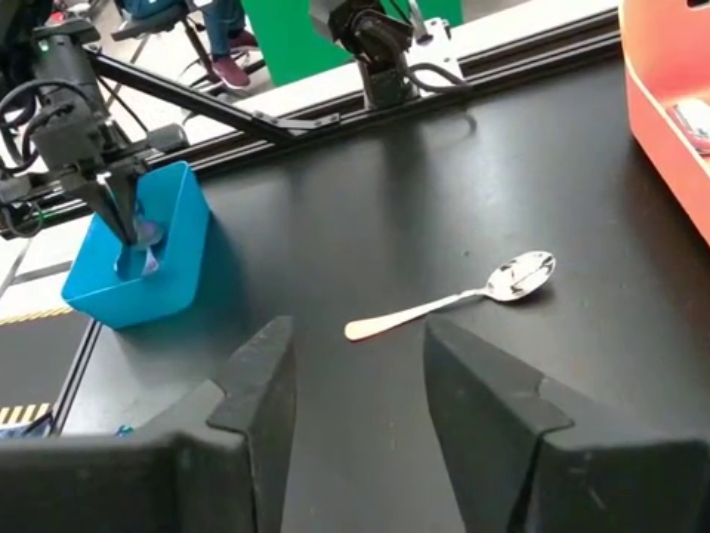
**Of pixel (642, 256) and pixel (448, 357), which one is farther from the camera?**
pixel (642, 256)

**Of pixel (481, 487) and pixel (632, 412), which one is farther from the camera?**
pixel (632, 412)

**Of pixel (77, 299) and pixel (179, 88), which one is farther from the camera?**
pixel (179, 88)

**How far do you reckon pixel (448, 357) is from pixel (632, 412)?**
27.9 centimeters

**Estimate the real-world distance between pixel (642, 256) and pixel (95, 403).**
49.7 centimeters

**Pixel (95, 403) — depth?**
45.2 centimeters

